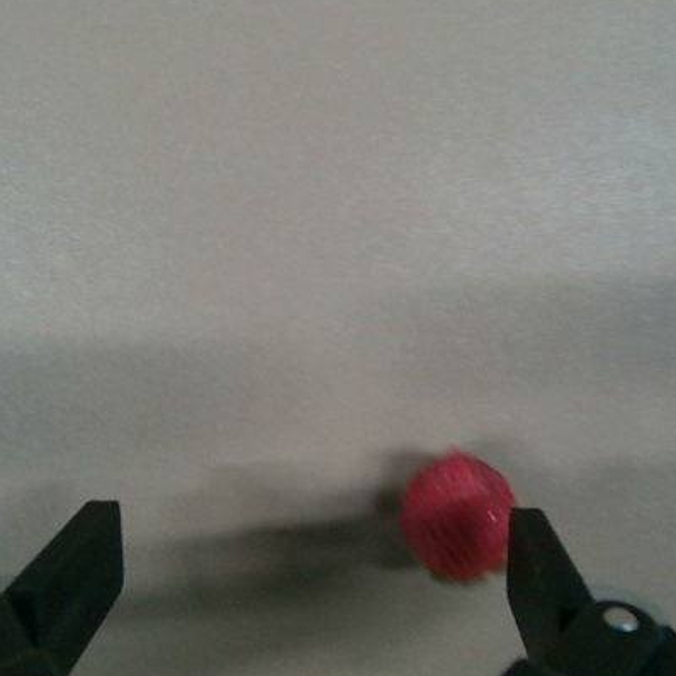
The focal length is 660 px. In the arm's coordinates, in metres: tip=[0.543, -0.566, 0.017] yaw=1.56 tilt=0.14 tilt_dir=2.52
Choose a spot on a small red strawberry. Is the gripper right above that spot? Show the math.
Small red strawberry: at (459, 500)
Going straight down, the gripper lands at: (314, 516)
Gap right in the picture ~ 0.037 m
Gap up in the picture ~ 0.009 m
Picture right, in the arm's axes = (cos(yaw), sin(yaw)) = (cos(1.56), sin(1.56)) = (0.011, 1.000)
Picture up, in the arm's axes = (-sin(yaw), cos(yaw)) = (-1.000, 0.011)
Move = gap right * picture right + gap up * picture up = 0.037 * (0.011, 1.000) + 0.009 * (-1.000, 0.011) = (-0.009, 0.037) m
Target = tip + move = (0.543, -0.566) + (-0.009, 0.037) = (0.534, -0.529) m
Distance to move = sqrt((-0.009)**2 + 0.037**2) = 0.038 m
Lined up (within 0.02 m)? 0.038 >= 0.02, so no
